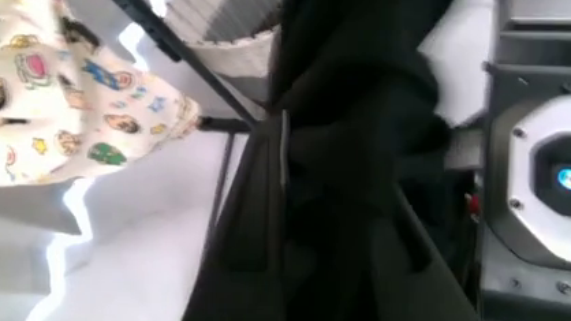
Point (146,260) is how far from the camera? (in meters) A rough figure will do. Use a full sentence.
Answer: In camera coordinates, point (146,260) has a depth of 1.26 m.
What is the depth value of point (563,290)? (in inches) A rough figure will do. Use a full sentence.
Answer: Point (563,290) sits 14 in from the camera.
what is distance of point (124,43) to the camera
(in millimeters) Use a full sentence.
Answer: Relative to the camera, point (124,43) sits at a depth of 1351 mm.
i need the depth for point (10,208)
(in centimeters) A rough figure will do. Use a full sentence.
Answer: Point (10,208) lies at roughly 126 cm from the camera.
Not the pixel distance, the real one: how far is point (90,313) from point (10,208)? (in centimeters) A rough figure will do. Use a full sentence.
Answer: Point (90,313) and point (10,208) are 39 cm apart.
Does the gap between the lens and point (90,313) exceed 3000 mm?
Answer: No
